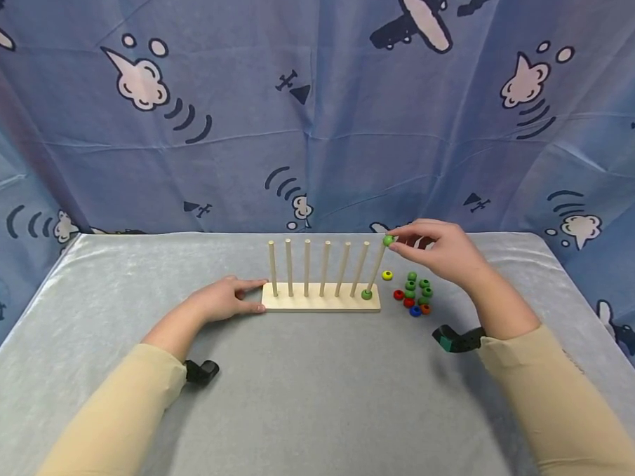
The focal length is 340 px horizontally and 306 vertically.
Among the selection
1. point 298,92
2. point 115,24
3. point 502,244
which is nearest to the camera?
point 115,24

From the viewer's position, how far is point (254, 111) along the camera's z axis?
547 mm

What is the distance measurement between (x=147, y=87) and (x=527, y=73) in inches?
22.49

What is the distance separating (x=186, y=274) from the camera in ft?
2.096

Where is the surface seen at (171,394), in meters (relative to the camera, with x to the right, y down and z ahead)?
(-0.180, 0.213, 0.413)

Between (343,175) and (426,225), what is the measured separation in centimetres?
23.2

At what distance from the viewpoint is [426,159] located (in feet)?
2.024

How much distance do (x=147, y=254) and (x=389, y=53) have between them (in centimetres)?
58.4

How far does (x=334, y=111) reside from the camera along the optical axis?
0.523 m

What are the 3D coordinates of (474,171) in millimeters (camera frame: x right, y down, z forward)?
(303, -142, 649)

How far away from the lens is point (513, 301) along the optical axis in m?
0.387

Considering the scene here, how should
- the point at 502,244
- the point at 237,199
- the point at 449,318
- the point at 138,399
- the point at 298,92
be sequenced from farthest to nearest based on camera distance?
the point at 502,244 > the point at 237,199 > the point at 449,318 > the point at 298,92 > the point at 138,399

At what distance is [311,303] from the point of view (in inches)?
23.28

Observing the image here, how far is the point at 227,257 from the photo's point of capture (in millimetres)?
670

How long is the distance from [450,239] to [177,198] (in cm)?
48.0

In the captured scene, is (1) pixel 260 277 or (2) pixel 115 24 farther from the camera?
(1) pixel 260 277

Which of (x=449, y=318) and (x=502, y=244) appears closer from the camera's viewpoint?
(x=449, y=318)

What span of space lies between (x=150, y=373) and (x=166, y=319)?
0.095m

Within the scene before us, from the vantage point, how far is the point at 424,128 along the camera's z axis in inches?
22.30

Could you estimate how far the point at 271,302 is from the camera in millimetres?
588

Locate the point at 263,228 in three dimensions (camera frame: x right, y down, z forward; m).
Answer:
(-0.117, -0.023, 0.722)

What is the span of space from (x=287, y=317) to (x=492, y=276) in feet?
1.096

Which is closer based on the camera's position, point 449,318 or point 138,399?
point 138,399
